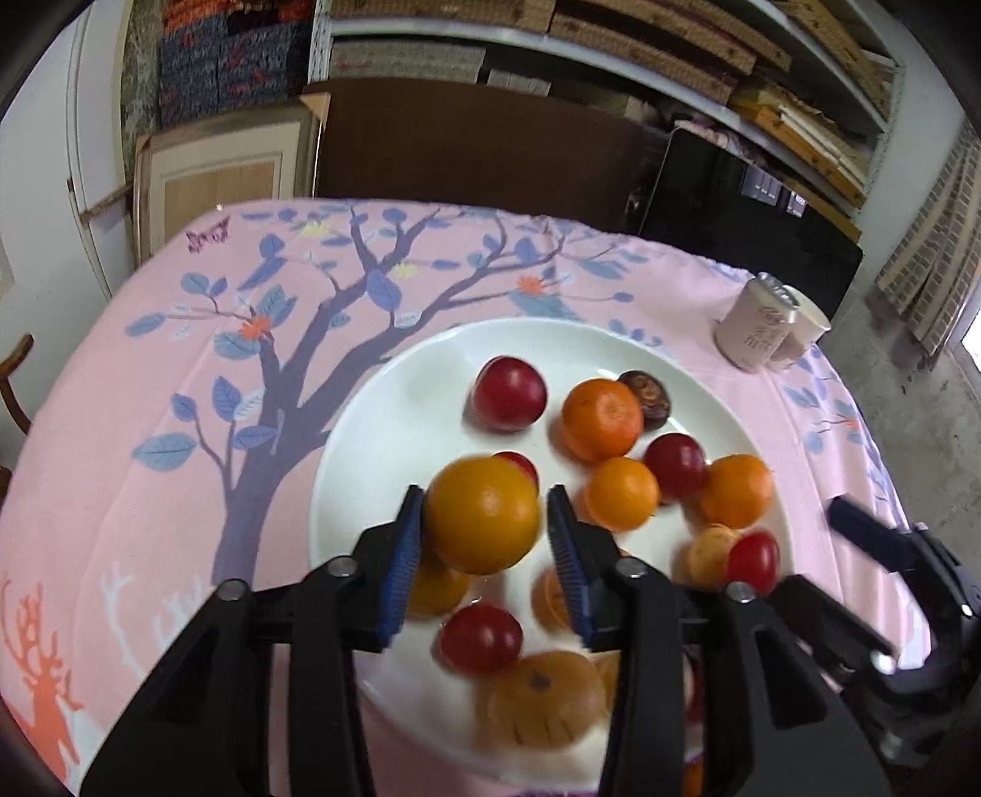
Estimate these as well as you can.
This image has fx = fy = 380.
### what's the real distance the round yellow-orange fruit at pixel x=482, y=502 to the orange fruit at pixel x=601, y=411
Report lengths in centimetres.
about 10.3 centimetres

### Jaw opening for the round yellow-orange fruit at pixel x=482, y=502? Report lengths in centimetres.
about 3.4 centimetres

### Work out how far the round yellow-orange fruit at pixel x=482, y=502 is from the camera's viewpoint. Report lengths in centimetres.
about 10.2 centimetres

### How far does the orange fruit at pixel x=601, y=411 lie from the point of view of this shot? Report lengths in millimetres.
about 184 millimetres

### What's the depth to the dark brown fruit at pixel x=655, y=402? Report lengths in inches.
about 8.5 inches

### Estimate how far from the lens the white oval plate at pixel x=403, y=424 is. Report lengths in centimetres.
about 18.5 centimetres

